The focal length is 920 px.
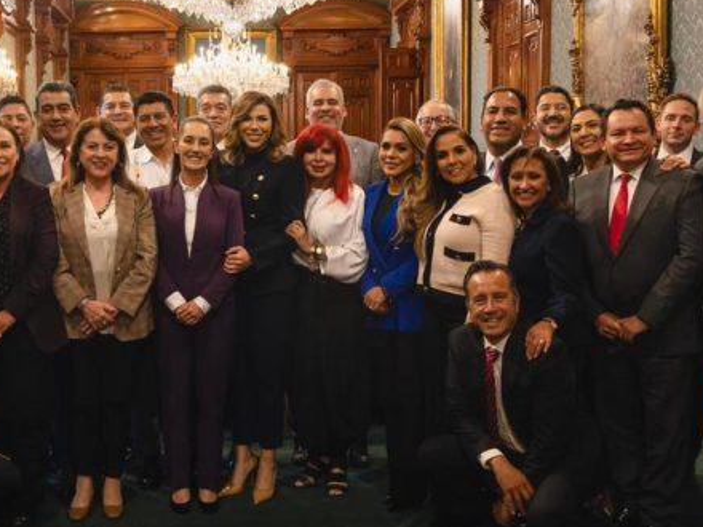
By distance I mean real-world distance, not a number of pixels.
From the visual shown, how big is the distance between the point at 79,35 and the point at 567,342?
42.8 feet

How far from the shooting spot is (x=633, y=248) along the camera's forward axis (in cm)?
340

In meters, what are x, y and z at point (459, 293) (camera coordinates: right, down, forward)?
(0.41, 0.11, 3.63)

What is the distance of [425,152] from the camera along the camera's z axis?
3.74 metres

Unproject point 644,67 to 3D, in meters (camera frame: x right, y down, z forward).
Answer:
(1.79, -1.21, 5.81)

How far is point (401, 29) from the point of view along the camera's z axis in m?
14.3

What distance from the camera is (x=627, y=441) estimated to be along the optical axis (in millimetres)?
3515

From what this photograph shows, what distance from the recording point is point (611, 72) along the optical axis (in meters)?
6.32

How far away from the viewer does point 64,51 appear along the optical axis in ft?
45.6

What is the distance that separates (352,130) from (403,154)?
1202 centimetres

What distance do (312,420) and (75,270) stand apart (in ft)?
3.94

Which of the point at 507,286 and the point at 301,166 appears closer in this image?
the point at 507,286

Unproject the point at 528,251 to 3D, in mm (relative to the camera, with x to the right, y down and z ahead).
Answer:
(637, -48, 3451)

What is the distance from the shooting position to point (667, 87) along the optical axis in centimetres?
560

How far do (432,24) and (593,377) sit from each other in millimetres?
9473

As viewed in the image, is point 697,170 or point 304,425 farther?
point 304,425

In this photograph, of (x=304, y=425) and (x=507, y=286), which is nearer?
(x=507, y=286)

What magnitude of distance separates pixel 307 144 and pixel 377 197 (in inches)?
14.9

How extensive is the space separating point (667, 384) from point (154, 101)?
7.85ft

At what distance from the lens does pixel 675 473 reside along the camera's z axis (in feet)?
11.4

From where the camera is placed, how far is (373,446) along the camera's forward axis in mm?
4673
